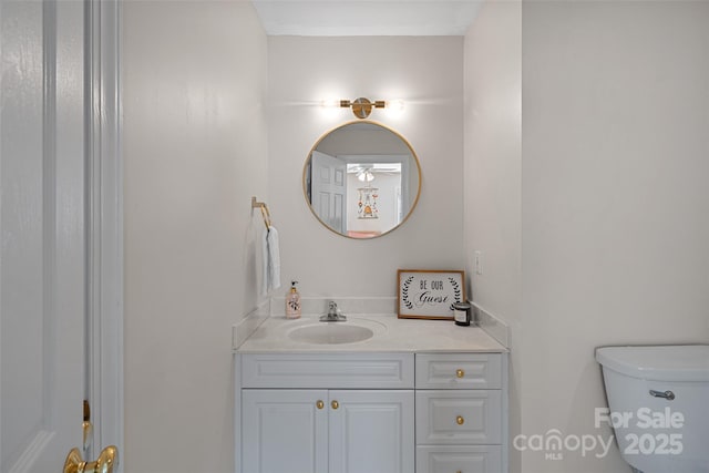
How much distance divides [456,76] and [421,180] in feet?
2.02

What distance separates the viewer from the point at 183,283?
114 centimetres

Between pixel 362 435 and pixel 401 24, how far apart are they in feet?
6.71

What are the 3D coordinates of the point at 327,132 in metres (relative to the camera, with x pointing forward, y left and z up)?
(2.23, 0.15, 0.59)

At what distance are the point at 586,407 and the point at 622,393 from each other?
15cm

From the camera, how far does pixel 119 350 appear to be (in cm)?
77

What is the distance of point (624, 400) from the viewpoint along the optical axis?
1.35 metres

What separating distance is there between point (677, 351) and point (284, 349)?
1.48 metres

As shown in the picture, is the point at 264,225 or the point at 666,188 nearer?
the point at 666,188

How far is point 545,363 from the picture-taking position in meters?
1.46

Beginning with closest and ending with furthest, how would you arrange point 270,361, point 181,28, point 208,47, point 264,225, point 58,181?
point 58,181 → point 181,28 → point 208,47 → point 270,361 → point 264,225

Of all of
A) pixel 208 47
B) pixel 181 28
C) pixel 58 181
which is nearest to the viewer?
pixel 58 181

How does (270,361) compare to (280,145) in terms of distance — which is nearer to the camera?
(270,361)

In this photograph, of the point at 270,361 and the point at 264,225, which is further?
the point at 264,225

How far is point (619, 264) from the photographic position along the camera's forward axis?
1.46m

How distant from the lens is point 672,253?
1.47 m

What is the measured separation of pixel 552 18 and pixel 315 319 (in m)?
1.72

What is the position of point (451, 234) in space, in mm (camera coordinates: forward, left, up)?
(2254, -558, 13)

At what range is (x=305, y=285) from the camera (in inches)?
88.0

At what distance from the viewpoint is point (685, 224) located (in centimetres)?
147

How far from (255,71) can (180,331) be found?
1369 mm

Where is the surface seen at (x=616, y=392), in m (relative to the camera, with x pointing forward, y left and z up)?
(1.38, -0.92, -0.55)

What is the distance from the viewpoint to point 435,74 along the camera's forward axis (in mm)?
2229
